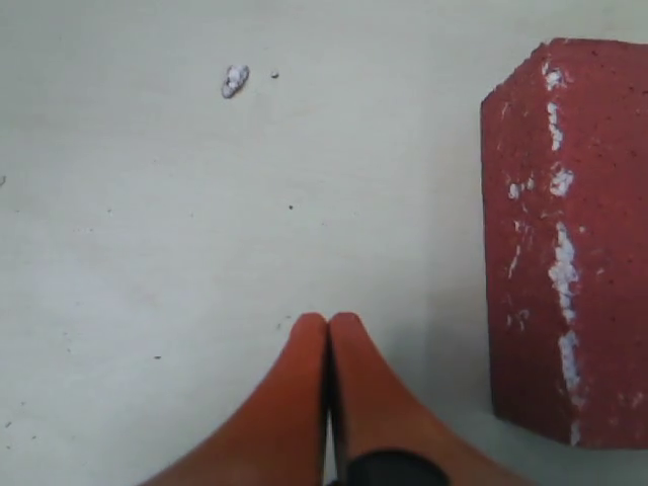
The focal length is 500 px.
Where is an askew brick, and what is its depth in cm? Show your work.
Position in the image: (565, 122)
Opposite edges: (564, 39), (564, 441)
Size in pixels = 441 − 39 = 402 px
Physical size ≈ 11.6 cm
Depth = focal length × physical size / size in pixels = 500 × 11.6 / 402 = 14.4 cm
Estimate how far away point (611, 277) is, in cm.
13.8
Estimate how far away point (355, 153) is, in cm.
18.9
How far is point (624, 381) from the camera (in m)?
0.132
